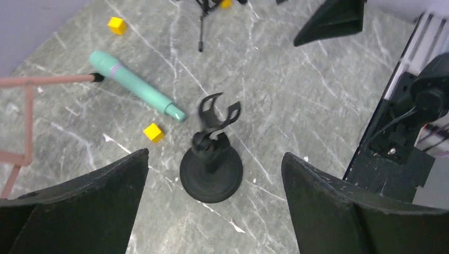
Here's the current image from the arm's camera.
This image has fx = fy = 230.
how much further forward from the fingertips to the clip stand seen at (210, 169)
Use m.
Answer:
About 0.113m along the axis.
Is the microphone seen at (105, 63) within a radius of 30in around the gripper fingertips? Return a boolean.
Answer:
True
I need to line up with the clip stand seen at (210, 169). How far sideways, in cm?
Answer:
For the clip stand seen at (210, 169): 1.7cm left.
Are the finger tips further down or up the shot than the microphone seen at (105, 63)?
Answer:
The finger tips are further down in the shot.
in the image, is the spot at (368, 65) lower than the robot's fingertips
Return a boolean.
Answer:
False.
